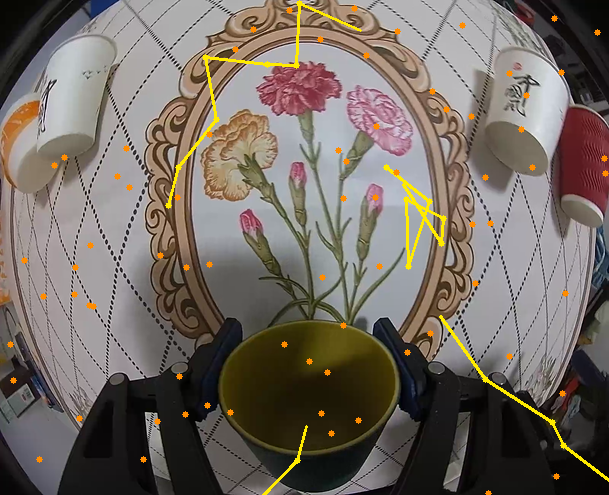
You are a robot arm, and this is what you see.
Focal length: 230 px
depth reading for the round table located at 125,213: 119 millimeters.
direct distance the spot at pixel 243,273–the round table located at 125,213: 93 millimeters.
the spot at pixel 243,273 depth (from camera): 127 millimeters.
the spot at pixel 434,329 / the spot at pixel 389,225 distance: 79 millimeters.
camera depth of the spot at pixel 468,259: 128 millimeters.
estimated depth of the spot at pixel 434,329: 136 millimeters.
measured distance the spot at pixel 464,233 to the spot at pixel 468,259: 17 millimeters.
